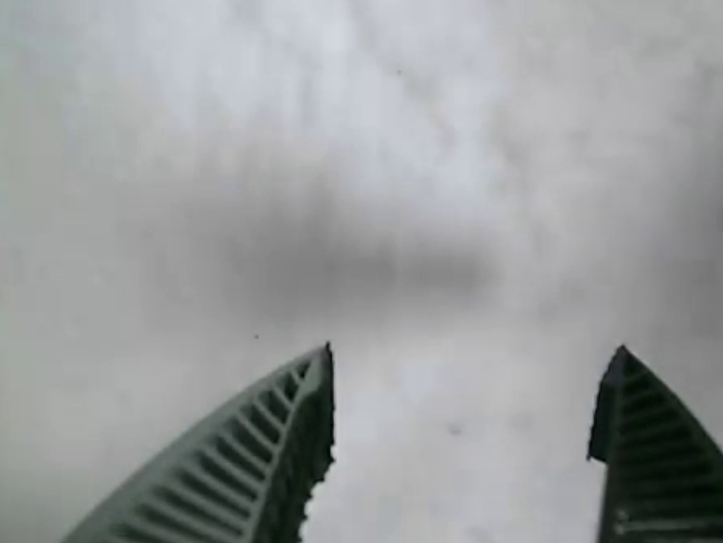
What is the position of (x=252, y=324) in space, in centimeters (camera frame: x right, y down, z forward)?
(-2.4, 1.2, 16.3)

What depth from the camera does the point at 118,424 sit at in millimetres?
170

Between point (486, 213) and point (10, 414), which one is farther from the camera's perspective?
point (10, 414)

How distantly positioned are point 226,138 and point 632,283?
0.090m

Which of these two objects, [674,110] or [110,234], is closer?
[674,110]

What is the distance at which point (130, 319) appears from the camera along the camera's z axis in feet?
0.548

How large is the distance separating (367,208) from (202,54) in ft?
0.160

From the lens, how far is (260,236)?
0.526ft

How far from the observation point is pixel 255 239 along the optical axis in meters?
0.161

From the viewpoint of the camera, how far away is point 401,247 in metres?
0.156

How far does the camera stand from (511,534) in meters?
0.159

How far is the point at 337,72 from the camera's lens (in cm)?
15.4

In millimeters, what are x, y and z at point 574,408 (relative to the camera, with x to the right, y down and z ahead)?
(44, 28, 154)

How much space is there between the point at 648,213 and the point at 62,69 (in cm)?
12.9

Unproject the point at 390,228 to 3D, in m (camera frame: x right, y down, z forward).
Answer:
(0.006, -0.009, 0.156)

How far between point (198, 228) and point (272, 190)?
1.9 centimetres

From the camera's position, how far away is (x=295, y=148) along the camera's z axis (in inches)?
6.19

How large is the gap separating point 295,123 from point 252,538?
93mm

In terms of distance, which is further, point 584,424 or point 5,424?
point 5,424

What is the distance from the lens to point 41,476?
0.174m

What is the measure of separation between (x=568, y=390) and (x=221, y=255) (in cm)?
7.9
